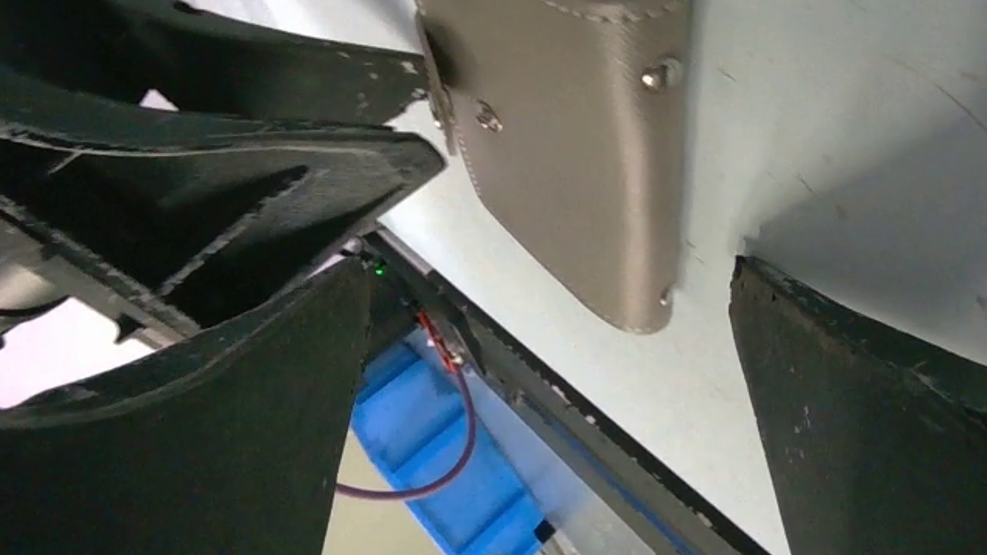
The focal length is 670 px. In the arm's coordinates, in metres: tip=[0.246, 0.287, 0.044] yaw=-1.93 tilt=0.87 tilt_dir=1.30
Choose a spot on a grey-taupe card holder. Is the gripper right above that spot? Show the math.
Grey-taupe card holder: at (554, 64)
Where the gripper would land: (600, 230)
Offset right in the picture ≈ -0.013 m
Offset up in the picture ≈ 0.044 m
Picture right, in the arm's axes = (cos(yaw), sin(yaw)) = (cos(-1.93), sin(-1.93)) = (-0.352, -0.936)
Picture up, in the arm's axes = (-sin(yaw), cos(yaw)) = (0.936, -0.352)
Move = offset right × picture right + offset up × picture up = -0.013 × (-0.352, -0.936) + 0.044 × (0.936, -0.352) = (0.046, -0.003) m
Goal = tip + move = (0.246, 0.287) + (0.046, -0.003) = (0.292, 0.284) m
Distance to move = √(0.046² + (-0.003)²) = 0.046 m
Lined up (within 0.02 m)? 0.046 ≥ 0.02, so no
